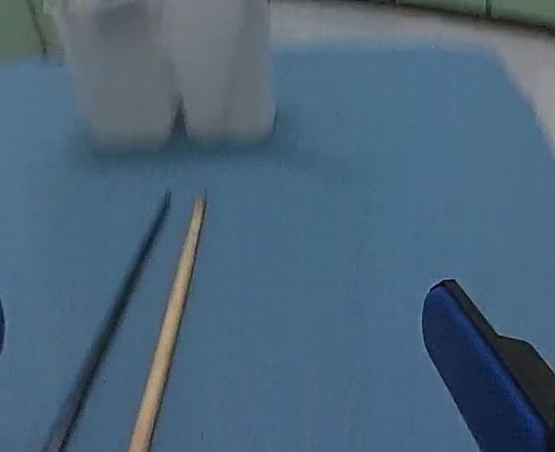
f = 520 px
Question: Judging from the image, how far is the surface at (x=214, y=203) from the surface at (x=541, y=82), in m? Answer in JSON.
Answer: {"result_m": 1.381}

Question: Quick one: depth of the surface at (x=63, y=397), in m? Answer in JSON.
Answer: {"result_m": 0.227}

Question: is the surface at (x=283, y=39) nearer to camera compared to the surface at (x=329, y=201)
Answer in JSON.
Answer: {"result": false}

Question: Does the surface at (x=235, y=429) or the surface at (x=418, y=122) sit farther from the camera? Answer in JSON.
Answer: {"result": "surface at (x=418, y=122)"}

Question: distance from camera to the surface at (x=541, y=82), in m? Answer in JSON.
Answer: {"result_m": 1.364}

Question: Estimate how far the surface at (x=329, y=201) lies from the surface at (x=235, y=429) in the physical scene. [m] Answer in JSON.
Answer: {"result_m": 0.155}

